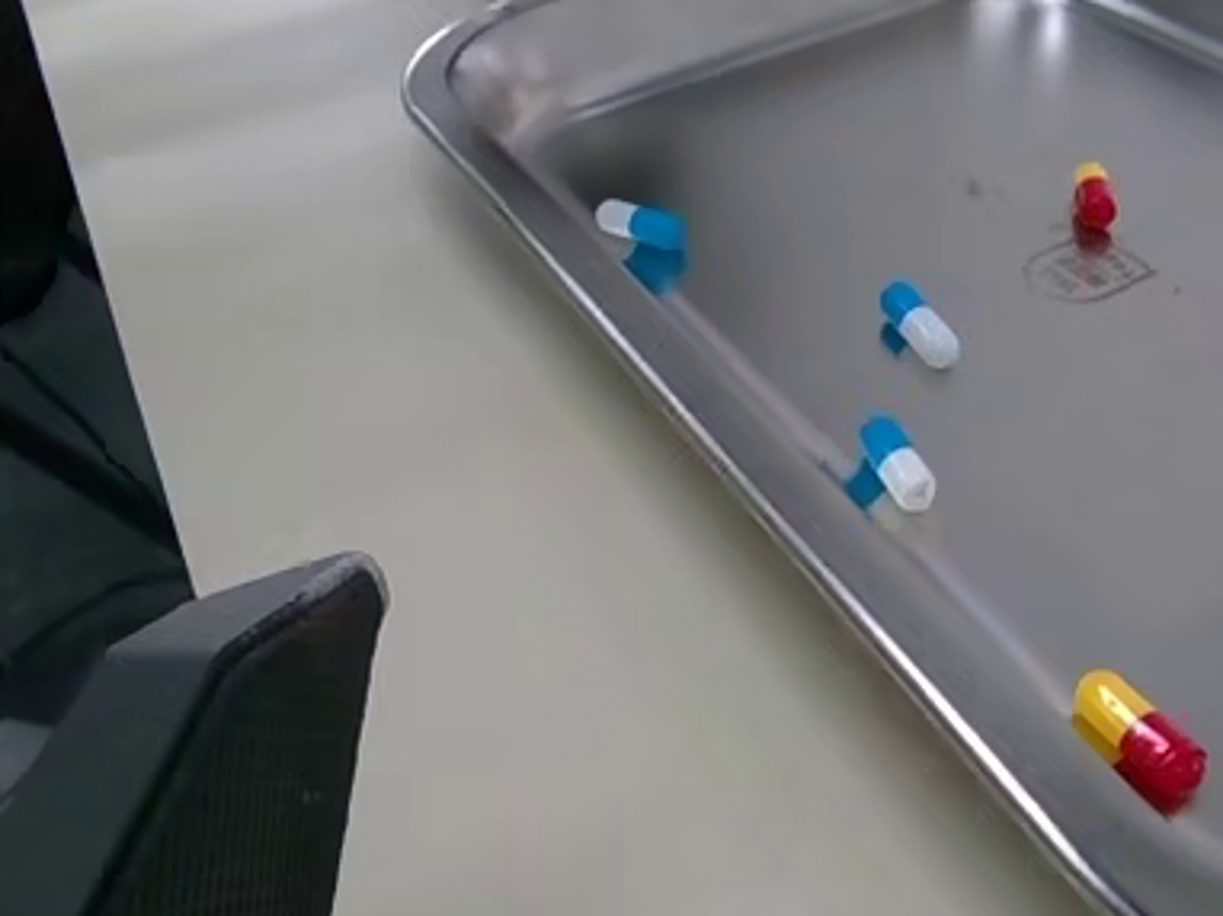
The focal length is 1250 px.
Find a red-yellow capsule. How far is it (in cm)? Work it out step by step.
Position in the image: (1138, 731)
Edges: (1079, 682), (1192, 796)
Span in the image = sqrt((1192 - 1079)^2 + (796 - 682)^2) = 161 px
True span ≈ 2.0 cm
Distance = focal length * true span / span in the image = 1250 * 2.0 / 161 = 15.5 cm
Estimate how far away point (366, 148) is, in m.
0.323
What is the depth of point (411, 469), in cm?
22.9
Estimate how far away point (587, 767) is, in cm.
17.7
